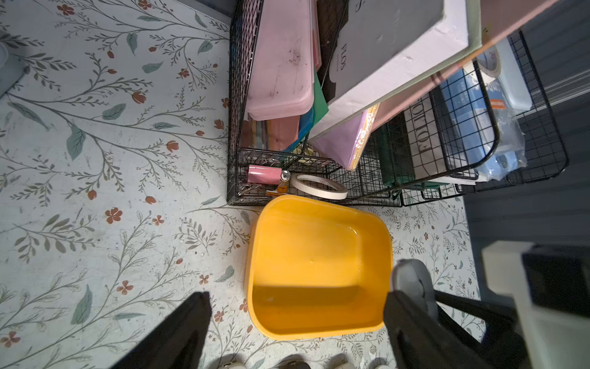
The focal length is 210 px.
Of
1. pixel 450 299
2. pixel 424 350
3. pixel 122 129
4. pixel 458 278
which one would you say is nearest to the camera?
pixel 424 350

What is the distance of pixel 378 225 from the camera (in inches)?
14.57

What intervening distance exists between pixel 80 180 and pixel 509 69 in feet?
1.89

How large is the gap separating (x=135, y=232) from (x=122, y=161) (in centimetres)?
8.6

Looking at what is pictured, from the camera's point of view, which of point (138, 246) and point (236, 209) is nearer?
point (138, 246)

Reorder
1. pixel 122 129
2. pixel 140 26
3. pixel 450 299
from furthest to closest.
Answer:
pixel 140 26, pixel 122 129, pixel 450 299

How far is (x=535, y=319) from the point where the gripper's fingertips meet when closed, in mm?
145

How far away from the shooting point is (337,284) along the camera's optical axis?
35.7cm

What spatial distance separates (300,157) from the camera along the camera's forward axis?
0.30 meters

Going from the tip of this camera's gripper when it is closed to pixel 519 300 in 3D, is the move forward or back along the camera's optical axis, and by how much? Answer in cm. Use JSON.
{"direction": "forward", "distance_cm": 3.1}

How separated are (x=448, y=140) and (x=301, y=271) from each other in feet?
0.85

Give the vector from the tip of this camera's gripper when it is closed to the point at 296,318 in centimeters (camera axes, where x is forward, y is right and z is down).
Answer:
(18.6, 0.3, 12.1)

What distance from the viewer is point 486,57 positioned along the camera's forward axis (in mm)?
245

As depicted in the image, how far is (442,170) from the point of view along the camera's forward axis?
222mm

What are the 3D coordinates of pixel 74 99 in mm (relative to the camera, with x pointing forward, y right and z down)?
(254, -271, -97)

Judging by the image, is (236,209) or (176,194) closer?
(176,194)

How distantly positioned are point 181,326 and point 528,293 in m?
0.18

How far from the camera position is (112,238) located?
24.4 cm

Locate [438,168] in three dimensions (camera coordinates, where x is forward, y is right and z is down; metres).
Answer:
(0.225, 0.157, -0.016)

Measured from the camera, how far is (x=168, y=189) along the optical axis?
279 millimetres

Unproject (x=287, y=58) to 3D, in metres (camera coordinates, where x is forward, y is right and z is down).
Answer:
(0.241, -0.008, -0.137)

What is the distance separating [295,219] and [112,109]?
29.0 centimetres

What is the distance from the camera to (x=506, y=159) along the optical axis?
23.8 centimetres

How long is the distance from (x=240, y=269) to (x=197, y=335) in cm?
22.4

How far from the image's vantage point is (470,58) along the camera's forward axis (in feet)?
0.58

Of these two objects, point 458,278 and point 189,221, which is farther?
point 458,278

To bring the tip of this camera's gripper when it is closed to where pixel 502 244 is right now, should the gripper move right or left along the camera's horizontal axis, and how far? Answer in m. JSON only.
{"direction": "right", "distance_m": 0.137}
